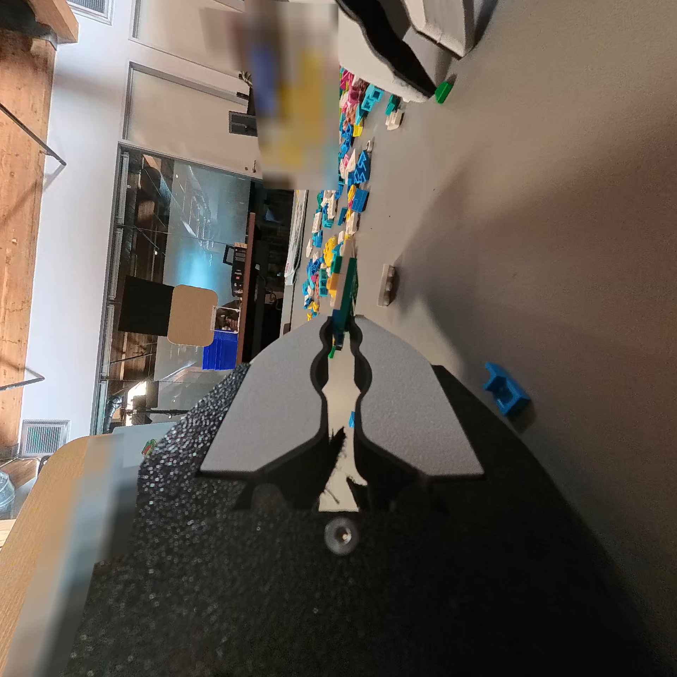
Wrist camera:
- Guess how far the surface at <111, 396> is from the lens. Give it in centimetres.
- 363.0 centimetres
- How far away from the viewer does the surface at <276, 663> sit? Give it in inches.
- 1.5 inches
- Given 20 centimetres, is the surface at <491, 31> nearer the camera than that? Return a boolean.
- True
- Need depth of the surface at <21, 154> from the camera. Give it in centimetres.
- 298.2 centimetres
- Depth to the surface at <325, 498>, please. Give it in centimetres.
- 24.3 centimetres
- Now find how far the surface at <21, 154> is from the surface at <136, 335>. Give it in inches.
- 84.8 inches
